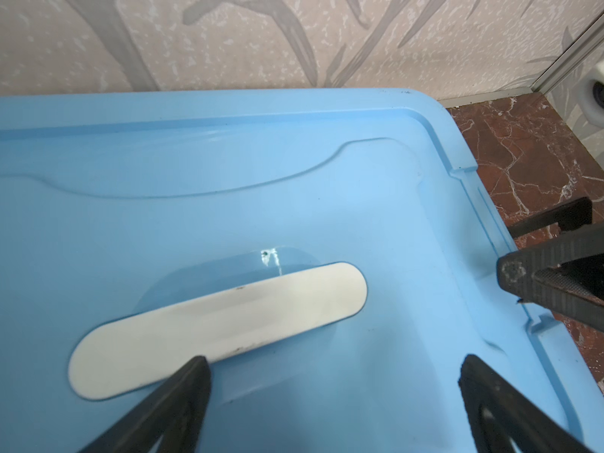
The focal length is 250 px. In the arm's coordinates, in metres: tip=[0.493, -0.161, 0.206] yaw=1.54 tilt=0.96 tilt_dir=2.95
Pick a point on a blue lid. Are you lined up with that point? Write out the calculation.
Blue lid: pixel (138, 195)
Going straight down, the gripper lands at: (320, 371)
Offset right in the image ≈ -0.093 m
Offset up in the image ≈ 0.072 m
Image right, in the arm's axes = (cos(yaw), sin(yaw)) = (cos(1.54), sin(1.54)) = (0.031, 1.000)
Image up, in the arm's axes = (-sin(yaw), cos(yaw)) = (-1.000, 0.031)
Move = offset right * image right + offset up * image up = -0.093 * (0.031, 1.000) + 0.072 * (-1.000, 0.031) = (-0.075, -0.091) m
New position = tip + move = (0.493, -0.161) + (-0.075, -0.091) = (0.418, -0.252) m
Distance to move = sqrt((-0.075)^2 + (-0.091)^2) = 0.118 m
Lined up (within 0.02 m)? 0.118 >= 0.02, so no
